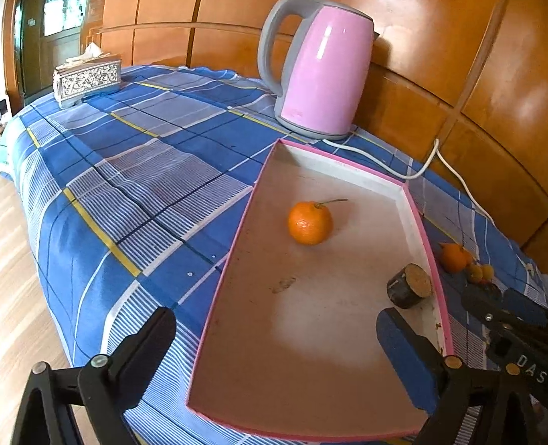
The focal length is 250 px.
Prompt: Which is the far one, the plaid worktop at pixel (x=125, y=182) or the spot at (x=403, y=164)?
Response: spot at (x=403, y=164)

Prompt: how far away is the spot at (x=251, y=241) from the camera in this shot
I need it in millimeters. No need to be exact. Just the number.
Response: 209

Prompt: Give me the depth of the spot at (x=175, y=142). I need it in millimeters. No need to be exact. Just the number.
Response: 307

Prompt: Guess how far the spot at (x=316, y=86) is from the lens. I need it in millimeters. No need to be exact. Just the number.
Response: 338

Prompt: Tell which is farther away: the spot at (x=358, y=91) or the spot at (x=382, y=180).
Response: spot at (x=358, y=91)

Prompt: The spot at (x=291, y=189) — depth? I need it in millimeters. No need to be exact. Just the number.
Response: 273

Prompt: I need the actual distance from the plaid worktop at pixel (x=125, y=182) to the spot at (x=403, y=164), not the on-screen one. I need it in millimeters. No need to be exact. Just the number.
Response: 466

